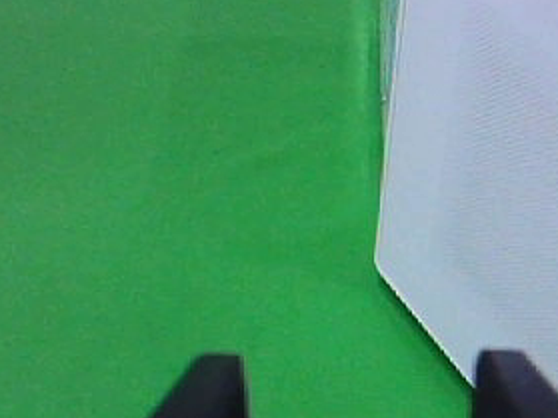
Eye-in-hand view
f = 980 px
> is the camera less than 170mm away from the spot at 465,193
Nope.
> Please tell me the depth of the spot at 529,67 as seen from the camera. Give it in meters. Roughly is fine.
Around 0.35m.
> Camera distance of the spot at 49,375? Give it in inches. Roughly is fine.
Around 19in.
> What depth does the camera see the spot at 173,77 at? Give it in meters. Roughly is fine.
Around 0.66m.
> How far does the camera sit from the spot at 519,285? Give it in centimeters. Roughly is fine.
Around 40cm.
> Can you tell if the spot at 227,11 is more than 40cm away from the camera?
Yep.
